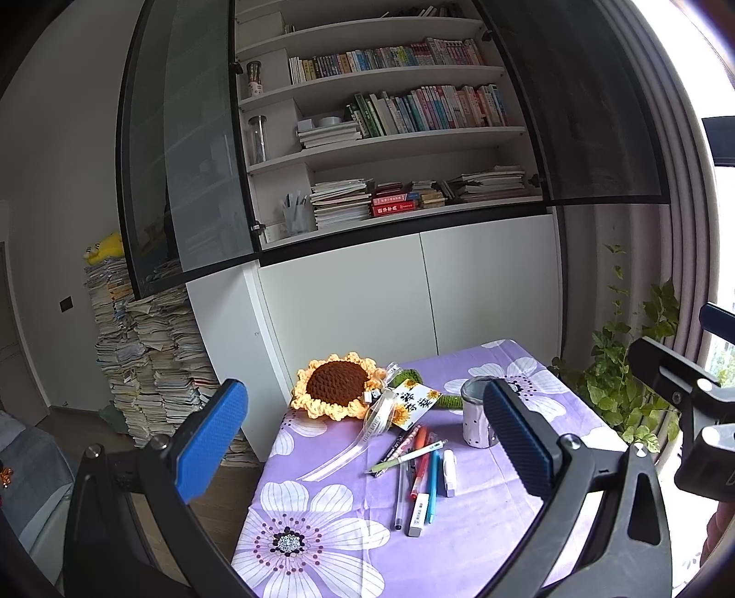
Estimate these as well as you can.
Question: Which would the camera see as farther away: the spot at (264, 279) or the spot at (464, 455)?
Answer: The spot at (264, 279) sits farther back.

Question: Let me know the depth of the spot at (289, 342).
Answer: 0.916 m or so.

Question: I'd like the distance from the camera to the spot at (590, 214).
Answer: I'd estimate 0.709 m.

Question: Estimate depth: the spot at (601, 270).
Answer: Approximately 0.718 m.

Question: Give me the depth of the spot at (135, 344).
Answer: The spot at (135, 344) sits about 0.939 m away.

